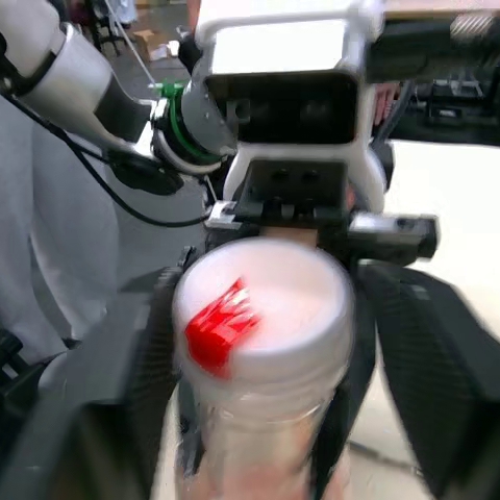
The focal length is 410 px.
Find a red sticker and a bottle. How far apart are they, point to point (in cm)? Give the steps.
Red sticker: pixel (227, 322), depth ≈ 8.2 cm
Bottle: pixel (265, 306), depth ≈ 8.6 cm
Gap in the image plane ≈ 0.8 cm
Depth gap = 8.6 - 8.2 = 0.4 cm
Distance = √(gap in the image plane² + depth gap²) = √(0.8² + 0.4²) = 0.9 cm
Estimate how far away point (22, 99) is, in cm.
28.5
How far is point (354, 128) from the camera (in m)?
0.127
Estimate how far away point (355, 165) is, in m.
0.150
